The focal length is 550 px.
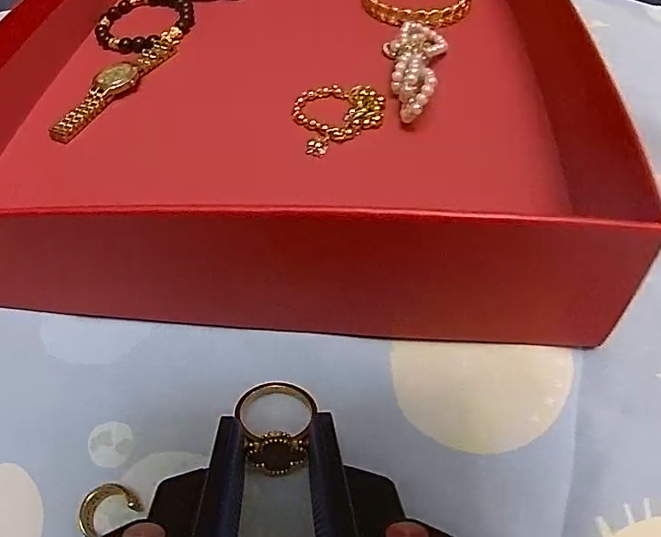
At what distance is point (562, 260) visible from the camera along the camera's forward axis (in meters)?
0.110

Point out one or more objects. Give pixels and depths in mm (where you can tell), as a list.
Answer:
- gold bead chain (340, 114)
- gold ring (275, 436)
- gold watch (105, 98): 223 mm
- red box (254, 267): 125 mm
- dark bead bracelet (145, 25)

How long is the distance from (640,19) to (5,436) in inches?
13.07

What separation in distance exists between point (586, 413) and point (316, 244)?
83 millimetres

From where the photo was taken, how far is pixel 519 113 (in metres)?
0.196

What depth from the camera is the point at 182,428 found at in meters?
0.135

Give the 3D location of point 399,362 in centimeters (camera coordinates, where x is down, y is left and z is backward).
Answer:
(2.4, -1.8, -14.2)

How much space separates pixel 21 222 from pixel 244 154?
0.304ft

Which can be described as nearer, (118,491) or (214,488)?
(214,488)

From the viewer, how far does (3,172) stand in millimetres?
206

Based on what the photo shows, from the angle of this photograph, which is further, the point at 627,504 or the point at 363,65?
the point at 363,65

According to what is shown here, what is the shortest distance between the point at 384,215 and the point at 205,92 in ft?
0.482

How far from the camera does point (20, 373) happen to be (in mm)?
147

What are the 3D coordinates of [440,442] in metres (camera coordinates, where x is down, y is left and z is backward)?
(0.042, -0.028, -0.128)

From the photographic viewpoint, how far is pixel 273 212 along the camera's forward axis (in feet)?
0.358

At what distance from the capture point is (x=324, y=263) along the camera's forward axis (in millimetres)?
121

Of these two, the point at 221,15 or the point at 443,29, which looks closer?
the point at 443,29

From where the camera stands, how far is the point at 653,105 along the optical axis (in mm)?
191
